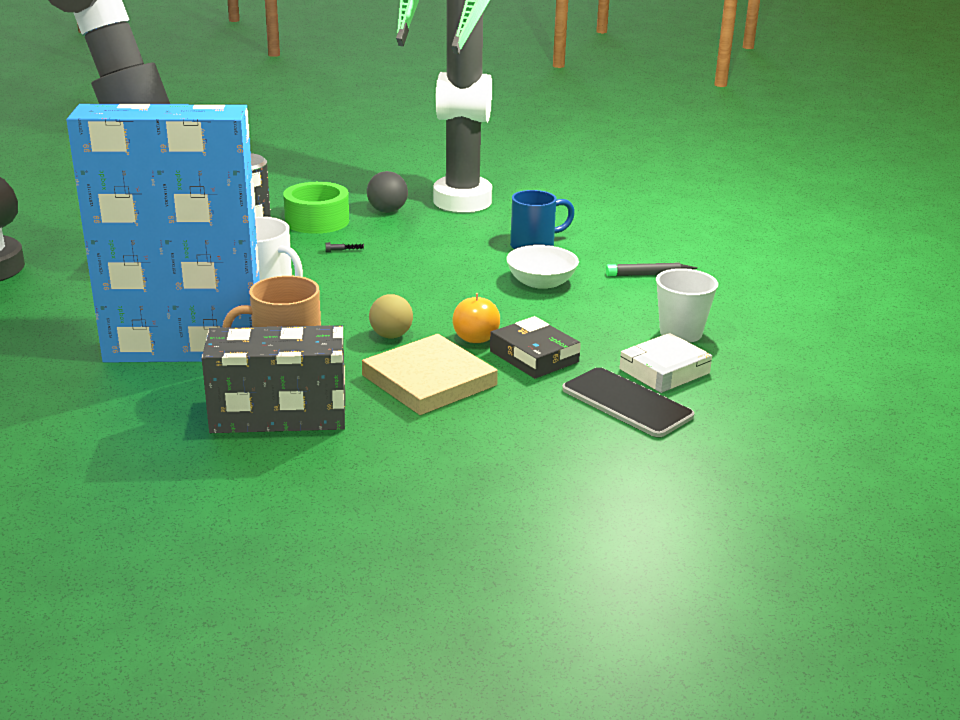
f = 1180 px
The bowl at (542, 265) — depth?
1.7 m

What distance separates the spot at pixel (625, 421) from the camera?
1.4 m

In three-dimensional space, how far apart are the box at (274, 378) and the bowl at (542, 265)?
0.6 m

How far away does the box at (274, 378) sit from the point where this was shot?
1.3 m

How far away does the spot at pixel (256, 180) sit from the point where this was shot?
1.8 m

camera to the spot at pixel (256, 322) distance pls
1.4 m

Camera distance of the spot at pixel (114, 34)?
1.5 m

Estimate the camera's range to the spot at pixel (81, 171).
1.3 m

